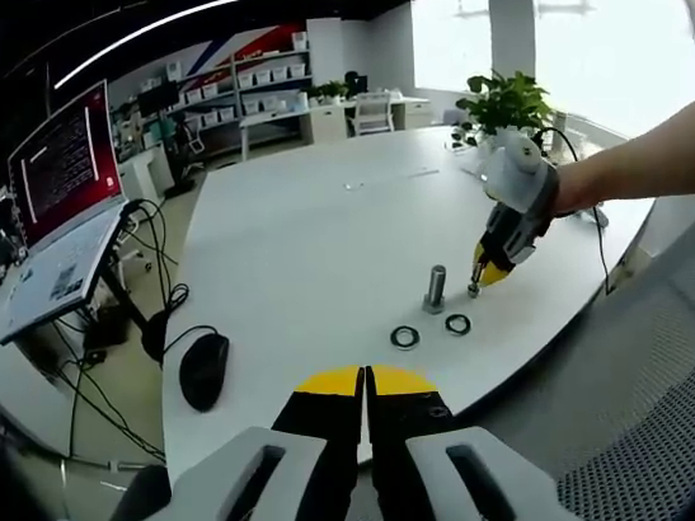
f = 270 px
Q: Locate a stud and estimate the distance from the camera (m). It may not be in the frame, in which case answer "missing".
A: <436, 287>, 0.330 m
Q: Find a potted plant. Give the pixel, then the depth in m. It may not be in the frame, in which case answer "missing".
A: <510, 97>, 0.750 m
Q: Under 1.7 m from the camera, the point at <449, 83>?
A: no
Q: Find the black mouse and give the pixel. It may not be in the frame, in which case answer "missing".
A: <203, 370>
